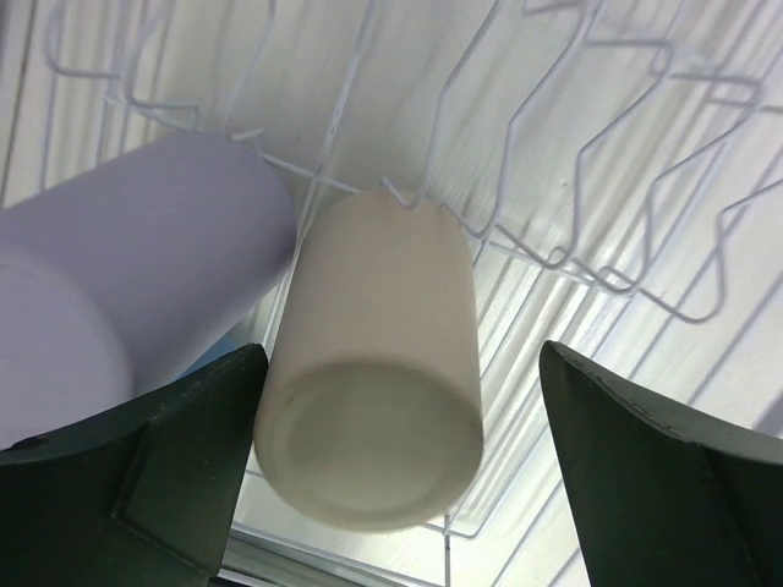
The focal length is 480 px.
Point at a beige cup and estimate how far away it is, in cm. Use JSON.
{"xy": [371, 434], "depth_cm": 12.2}
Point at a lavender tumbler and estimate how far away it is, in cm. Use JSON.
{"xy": [131, 263], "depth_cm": 12.4}
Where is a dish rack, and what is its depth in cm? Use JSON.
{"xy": [596, 137], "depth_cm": 23.5}
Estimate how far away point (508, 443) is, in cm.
30.6
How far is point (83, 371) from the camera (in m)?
0.115
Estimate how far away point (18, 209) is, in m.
0.122
